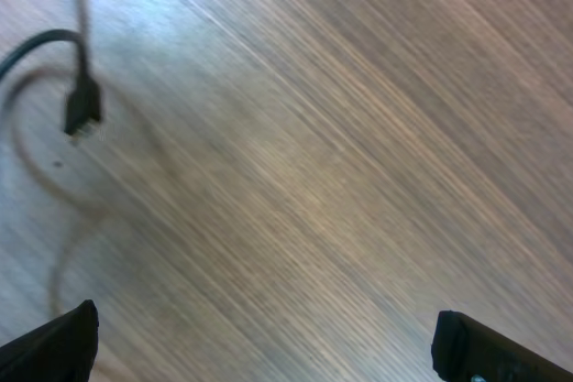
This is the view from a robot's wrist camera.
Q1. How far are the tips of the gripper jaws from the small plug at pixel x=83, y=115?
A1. Around 180 mm to the small plug at pixel x=83, y=115.

